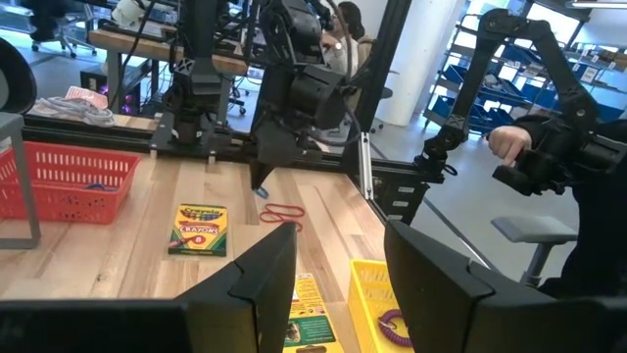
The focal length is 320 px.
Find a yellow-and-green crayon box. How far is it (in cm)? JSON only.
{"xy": [201, 221], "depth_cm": 45.3}
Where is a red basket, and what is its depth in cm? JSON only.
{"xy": [69, 170], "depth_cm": 46.5}
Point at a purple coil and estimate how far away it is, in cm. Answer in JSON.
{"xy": [386, 327], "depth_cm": 36.6}
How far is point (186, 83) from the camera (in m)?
0.56
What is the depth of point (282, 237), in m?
0.09
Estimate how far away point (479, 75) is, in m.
0.68
